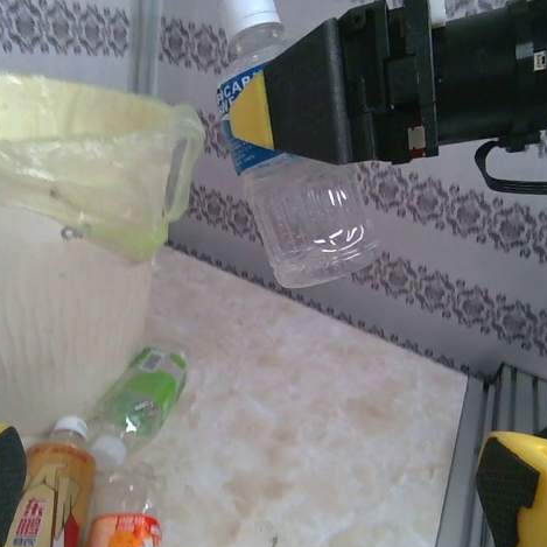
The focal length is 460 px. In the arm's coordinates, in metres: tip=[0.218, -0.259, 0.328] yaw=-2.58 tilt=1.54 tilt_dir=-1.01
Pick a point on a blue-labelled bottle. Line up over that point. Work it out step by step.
Blue-labelled bottle: at (301, 210)
Spot straight below the gripper: below the image
Offset right in the image ≈ 0.027 m
Offset up in the image ≈ 0.165 m
Image right, in the arm's axes = (cos(yaw), sin(yaw)) = (cos(-2.58), sin(-2.58)) = (-0.846, -0.533)
Image up, in the arm's axes = (-sin(yaw), cos(yaw)) = (0.533, -0.846)
Move = offset right · image right + offset up · image up = 0.027 · (-0.846, -0.533) + 0.165 · (0.533, -0.846) = (0.065, -0.154) m
New position = tip + move = (0.218, -0.259) + (0.065, -0.154) = (0.283, -0.413) m
Length of the move = √(0.065² + (-0.154)²) = 0.167 m
Lined up to begin with (within 0.02 m)? 0.167 ≥ 0.02, so no
